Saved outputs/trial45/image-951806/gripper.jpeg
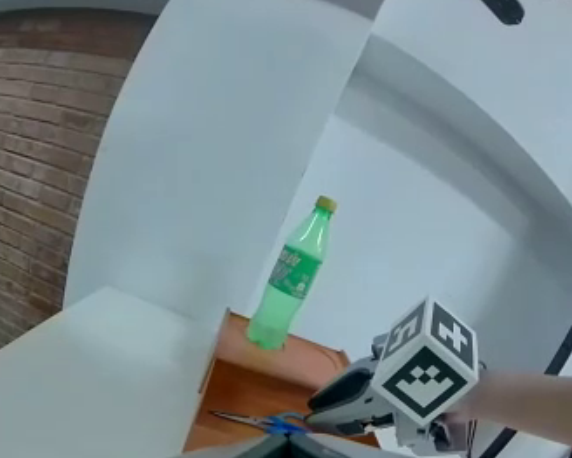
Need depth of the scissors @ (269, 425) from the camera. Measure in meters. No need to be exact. 0.27 m
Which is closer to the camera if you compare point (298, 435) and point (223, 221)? point (298, 435)
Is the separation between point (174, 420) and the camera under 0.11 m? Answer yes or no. no
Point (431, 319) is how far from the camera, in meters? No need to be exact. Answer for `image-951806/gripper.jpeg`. 0.19 m
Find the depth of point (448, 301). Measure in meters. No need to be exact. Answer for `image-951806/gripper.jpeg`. 0.73 m
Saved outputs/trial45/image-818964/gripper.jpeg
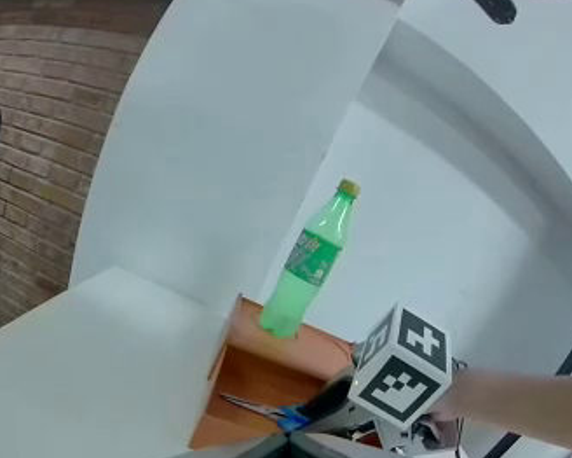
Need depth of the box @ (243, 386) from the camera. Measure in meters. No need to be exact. 0.30 m
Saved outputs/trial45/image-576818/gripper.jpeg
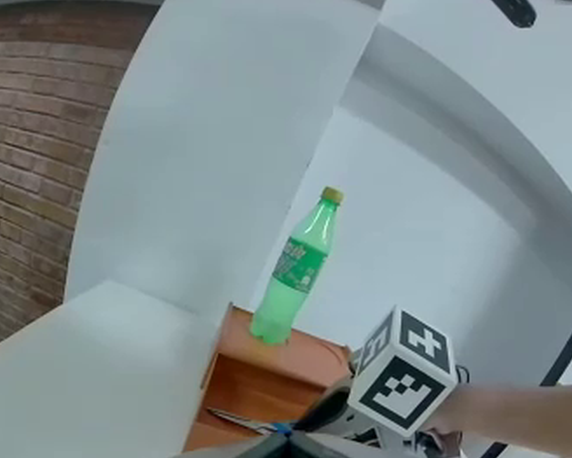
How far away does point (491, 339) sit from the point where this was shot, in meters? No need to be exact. 0.74 m
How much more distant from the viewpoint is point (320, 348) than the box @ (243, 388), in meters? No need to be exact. 0.10 m
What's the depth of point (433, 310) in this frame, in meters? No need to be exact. 0.72 m
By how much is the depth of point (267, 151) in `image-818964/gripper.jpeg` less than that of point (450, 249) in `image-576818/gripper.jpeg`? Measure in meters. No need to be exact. 0.22 m
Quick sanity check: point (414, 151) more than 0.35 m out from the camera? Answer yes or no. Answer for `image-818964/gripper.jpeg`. yes
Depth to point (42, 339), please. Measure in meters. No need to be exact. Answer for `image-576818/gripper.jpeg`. 0.24 m
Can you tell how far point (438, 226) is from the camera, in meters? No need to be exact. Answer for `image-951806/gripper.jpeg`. 0.71 m
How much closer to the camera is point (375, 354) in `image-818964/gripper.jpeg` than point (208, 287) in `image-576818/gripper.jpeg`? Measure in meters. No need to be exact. 0.30 m
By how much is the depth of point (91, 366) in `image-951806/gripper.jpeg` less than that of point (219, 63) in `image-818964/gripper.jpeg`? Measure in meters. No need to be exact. 0.22 m
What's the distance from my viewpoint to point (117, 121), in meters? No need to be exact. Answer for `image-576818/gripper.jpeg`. 0.47 m
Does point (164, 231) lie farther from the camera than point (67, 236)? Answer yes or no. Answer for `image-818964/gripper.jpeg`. no
